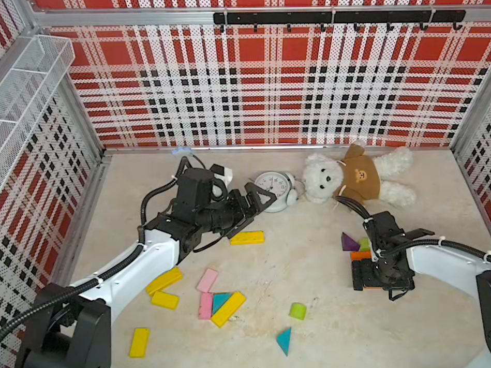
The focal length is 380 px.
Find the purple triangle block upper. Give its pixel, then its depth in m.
(347, 245), 0.982 m
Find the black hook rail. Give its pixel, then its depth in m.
(424, 18), 0.893 m
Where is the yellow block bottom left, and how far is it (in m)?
(140, 338), 0.849 m
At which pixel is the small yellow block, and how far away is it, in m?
(164, 300), 0.907 m
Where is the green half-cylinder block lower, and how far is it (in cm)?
(299, 311), 88.9 cm
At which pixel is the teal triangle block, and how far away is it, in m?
(284, 338), 0.848 m
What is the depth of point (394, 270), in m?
0.754
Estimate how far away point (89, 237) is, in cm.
104.0
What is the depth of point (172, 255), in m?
0.605
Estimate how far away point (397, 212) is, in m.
1.067
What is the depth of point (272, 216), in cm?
107.6
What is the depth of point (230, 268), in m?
0.967
